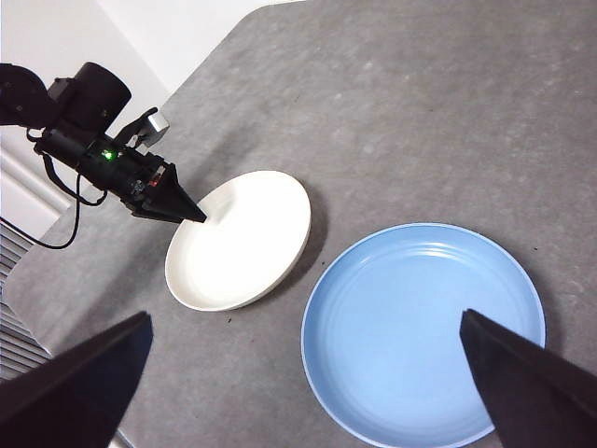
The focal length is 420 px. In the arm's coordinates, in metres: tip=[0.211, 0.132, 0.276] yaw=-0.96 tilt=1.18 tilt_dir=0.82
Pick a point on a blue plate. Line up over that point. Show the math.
Blue plate: pixel (425, 331)
Where the gripper would land: below the picture
Gap right in the picture: about -0.004 m
Gap up in the picture: about 0.119 m
Picture right, in the arm's axes = (cos(yaw), sin(yaw)) = (cos(-0.96), sin(-0.96)) = (0.574, -0.819)
Picture up, in the arm's axes = (-sin(yaw), cos(yaw)) = (0.819, 0.574)
Move = gap right * picture right + gap up * picture up = -0.004 * (0.574, -0.819) + 0.119 * (0.819, 0.574) = (0.095, 0.072) m
New position = tip + move = (0.211, 0.132) + (0.095, 0.072) = (0.306, 0.204) m
Length of the move = sqrt(0.095^2 + 0.072^2) = 0.119 m
Lined up before moving (within 0.02 m)? 0.119 >= 0.02, so no
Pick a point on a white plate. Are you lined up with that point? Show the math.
White plate: pixel (238, 238)
Where the gripper would land: below the picture
Gap right in the picture: about -0.205 m
Gap up in the picture: about 0.285 m
Picture right, in the arm's axes = (cos(yaw), sin(yaw)) = (cos(-0.96), sin(-0.96)) = (0.574, -0.819)
Picture up, in the arm's axes = (-sin(yaw), cos(yaw)) = (0.819, 0.574)
Move = gap right * picture right + gap up * picture up = -0.205 * (0.574, -0.819) + 0.285 * (0.819, 0.574) = (0.116, 0.331) m
New position = tip + move = (0.211, 0.132) + (0.116, 0.331) = (0.327, 0.463) m
Length of the move = sqrt(0.116^2 + 0.331^2) = 0.351 m
Lined up (within 0.02 m)? 0.351 >= 0.02, so no
